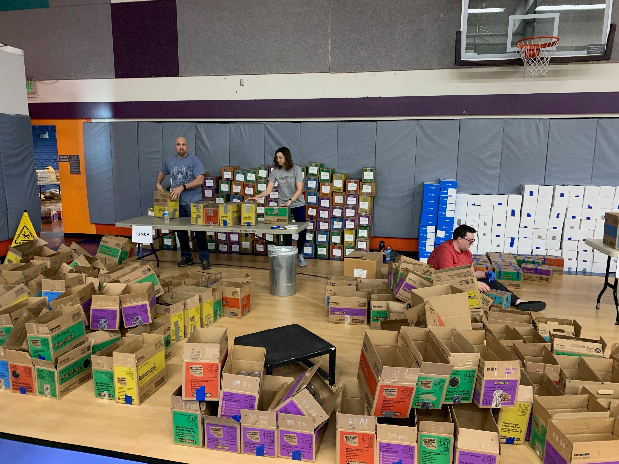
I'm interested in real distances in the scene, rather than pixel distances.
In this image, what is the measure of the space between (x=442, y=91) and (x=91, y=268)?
5.61m

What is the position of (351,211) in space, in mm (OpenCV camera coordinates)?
(671, -329, 6598)

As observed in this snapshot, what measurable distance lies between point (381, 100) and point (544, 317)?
14.8 feet

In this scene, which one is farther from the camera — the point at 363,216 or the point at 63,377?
the point at 363,216

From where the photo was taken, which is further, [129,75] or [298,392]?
[129,75]

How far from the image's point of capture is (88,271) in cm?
399

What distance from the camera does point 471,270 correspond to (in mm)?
3322

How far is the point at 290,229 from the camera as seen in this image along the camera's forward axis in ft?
16.1

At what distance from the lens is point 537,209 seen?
6191 mm

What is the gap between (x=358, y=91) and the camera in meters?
6.87

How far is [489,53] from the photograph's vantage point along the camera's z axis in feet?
20.1

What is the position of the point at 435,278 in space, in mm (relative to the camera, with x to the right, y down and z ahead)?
(1056, 390, 3441)

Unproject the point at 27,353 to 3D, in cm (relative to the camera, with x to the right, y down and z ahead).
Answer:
(-190, 82, 277)

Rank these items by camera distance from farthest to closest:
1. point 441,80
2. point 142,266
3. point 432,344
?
point 441,80
point 142,266
point 432,344

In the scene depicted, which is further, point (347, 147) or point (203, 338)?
point (347, 147)

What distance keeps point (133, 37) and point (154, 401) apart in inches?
274

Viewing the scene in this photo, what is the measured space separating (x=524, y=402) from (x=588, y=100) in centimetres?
572

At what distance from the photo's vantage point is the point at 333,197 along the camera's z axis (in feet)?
21.9

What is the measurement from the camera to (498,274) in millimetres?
5289

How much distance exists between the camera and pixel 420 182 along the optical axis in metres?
6.79

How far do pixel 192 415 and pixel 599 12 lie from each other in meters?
7.05

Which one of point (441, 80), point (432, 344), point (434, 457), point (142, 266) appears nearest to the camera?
point (434, 457)

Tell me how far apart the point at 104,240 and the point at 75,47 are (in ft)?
15.6
